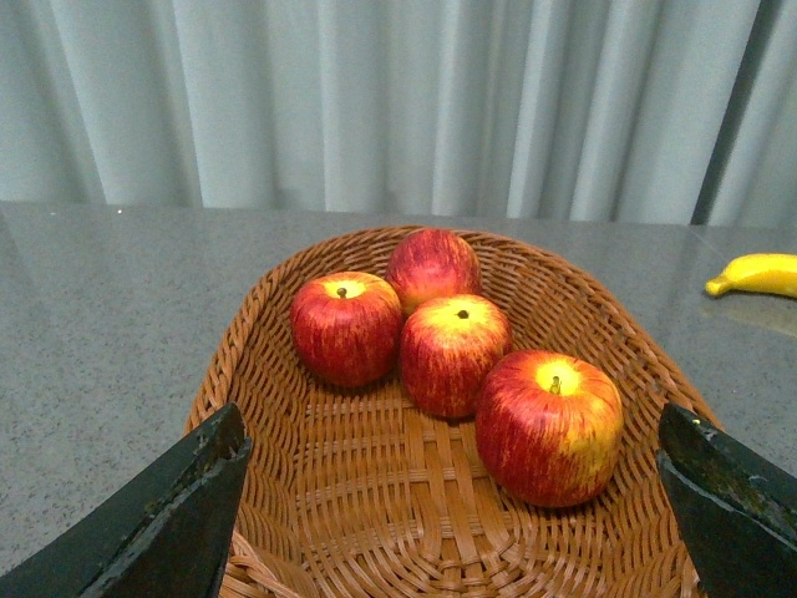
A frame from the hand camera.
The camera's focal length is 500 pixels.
For alignment with the apple basket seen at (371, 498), how should the TCP move sideways and vertically in the tool frame, in mm? Number only. Use signs: + is right and up. Answer: [-22, -139]
Advance the TCP 50 mm along its approach direction: would it remain short of the apple basket? Write 1 for yes and 0 for no. Answer: 1
